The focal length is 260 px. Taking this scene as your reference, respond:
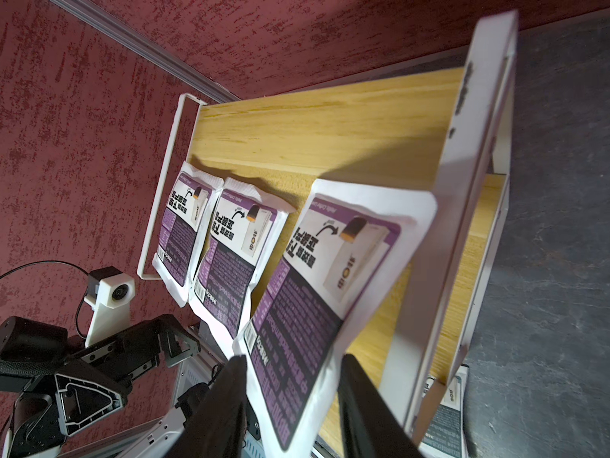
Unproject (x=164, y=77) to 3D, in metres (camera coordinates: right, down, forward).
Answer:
(-0.393, -0.394, 0.684)

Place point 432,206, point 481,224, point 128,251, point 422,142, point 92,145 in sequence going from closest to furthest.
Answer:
point 432,206
point 422,142
point 481,224
point 92,145
point 128,251

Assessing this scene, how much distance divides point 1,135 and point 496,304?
36.37 inches

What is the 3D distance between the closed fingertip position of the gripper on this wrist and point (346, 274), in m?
0.040

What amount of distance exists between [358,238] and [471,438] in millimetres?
433

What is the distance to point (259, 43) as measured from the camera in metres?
0.560

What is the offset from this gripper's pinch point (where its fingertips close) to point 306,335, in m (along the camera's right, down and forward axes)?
(0.006, -0.009, 0.008)

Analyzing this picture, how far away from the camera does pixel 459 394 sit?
1.238ft

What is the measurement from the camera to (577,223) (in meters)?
0.342

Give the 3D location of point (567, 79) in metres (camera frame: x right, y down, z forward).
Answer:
(0.348, -0.185, 0.363)

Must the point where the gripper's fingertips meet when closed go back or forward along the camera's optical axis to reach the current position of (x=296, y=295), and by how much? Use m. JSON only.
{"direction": "forward", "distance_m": 0.023}

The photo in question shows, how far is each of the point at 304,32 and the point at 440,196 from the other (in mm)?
535

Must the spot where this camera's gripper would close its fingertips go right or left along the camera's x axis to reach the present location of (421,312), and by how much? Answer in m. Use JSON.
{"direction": "right", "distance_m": 0.051}

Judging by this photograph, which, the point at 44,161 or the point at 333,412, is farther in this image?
the point at 44,161

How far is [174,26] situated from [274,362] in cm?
71.1

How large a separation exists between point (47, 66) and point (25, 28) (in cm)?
6.5

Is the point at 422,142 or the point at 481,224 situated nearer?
the point at 422,142

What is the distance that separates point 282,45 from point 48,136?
0.548 meters

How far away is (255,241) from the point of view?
18.2 centimetres

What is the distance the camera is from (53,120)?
0.526 metres

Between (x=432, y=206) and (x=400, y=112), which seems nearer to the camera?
(x=432, y=206)

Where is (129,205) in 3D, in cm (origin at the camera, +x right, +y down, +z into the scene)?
(-47.9, -6.1, 66.5)

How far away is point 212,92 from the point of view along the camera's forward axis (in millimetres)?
775

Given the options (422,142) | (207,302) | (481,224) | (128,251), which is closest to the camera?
(422,142)

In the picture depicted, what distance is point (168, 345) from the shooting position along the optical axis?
0.352 meters

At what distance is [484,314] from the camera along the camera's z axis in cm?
38.6

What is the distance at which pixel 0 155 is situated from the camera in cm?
47.4
